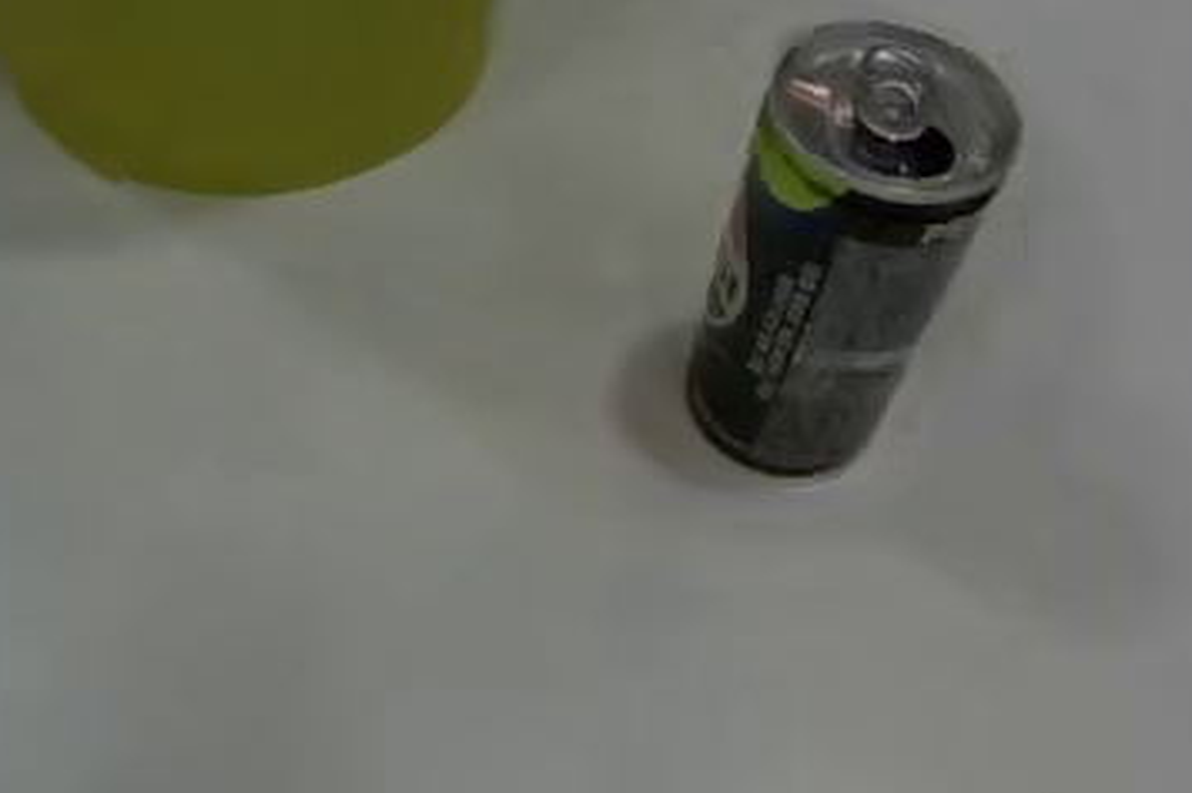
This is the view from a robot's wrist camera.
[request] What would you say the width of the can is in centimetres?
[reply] Roughly 4.9cm.
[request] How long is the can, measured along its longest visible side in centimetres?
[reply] Roughly 10.9cm.
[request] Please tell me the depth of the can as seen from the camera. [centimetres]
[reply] Roughly 25.8cm.
